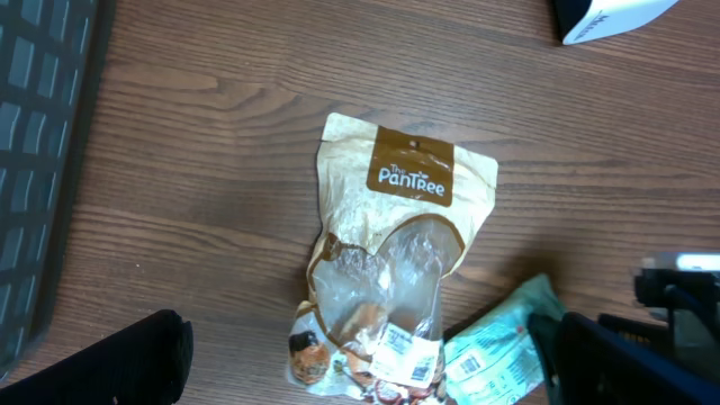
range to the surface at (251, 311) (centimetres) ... 31.0
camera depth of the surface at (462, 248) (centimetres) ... 29.7
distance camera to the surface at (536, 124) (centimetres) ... 32.9
